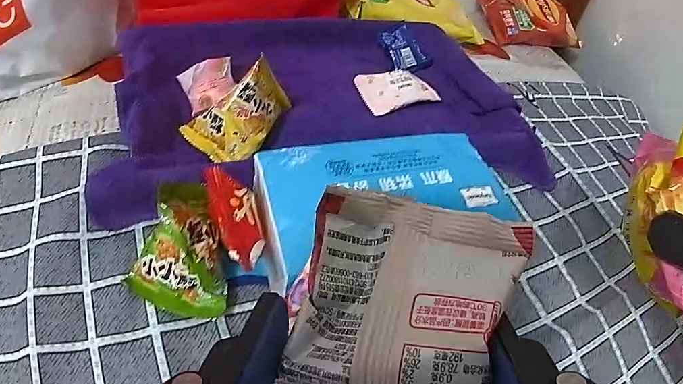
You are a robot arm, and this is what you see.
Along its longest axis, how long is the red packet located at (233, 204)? Around 55mm long.
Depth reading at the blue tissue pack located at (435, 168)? The blue tissue pack located at (435, 168) sits about 267mm away.
